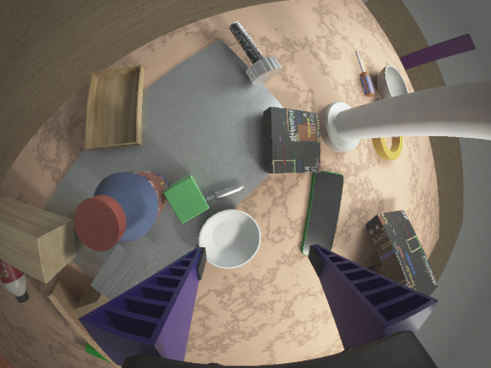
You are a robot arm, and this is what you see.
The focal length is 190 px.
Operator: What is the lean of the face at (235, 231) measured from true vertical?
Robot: 90 deg
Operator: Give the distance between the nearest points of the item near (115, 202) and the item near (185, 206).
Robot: 0.4 cm
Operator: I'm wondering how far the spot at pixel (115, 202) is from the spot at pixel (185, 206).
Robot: 7.5 cm
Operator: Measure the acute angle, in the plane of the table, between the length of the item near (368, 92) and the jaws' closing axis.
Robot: 78 deg
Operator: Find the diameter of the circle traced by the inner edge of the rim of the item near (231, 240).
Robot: 7.9 cm
